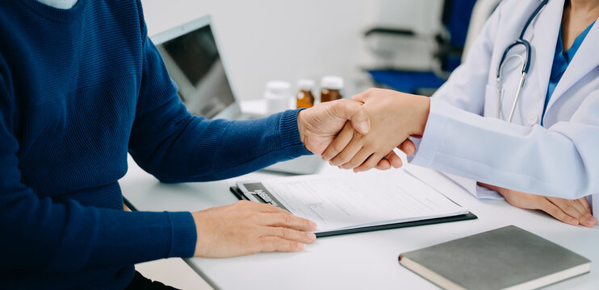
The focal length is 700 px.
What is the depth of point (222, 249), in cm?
81.8
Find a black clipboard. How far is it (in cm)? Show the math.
Location: (377, 227)
Opposite edges: (229, 188), (476, 217)
Size in pixels = sqrt((476 - 229)^2 + (217 - 188)^2) = 249 px
Real size ≈ 34.3 cm
Distance = focal length * real size / size in pixels = 700 * 34.3 / 249 = 96.4 cm
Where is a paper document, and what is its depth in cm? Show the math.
Location: (355, 199)
Opposite edges: (240, 189), (467, 210)
Size in pixels = sqrt((467 - 240)^2 + (210 - 189)^2) = 228 px
Real size ≈ 31.0 cm
Distance = focal length * real size / size in pixels = 700 * 31.0 / 228 = 95.2 cm
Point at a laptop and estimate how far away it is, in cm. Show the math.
Location: (211, 80)
Opposite edges: (166, 31), (295, 173)
Size in pixels = sqrt((295 - 166)^2 + (173 - 31)^2) = 192 px
Real size ≈ 32.6 cm
Distance = focal length * real size / size in pixels = 700 * 32.6 / 192 = 118.9 cm
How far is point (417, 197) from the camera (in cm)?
97.6
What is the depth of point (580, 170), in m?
0.94
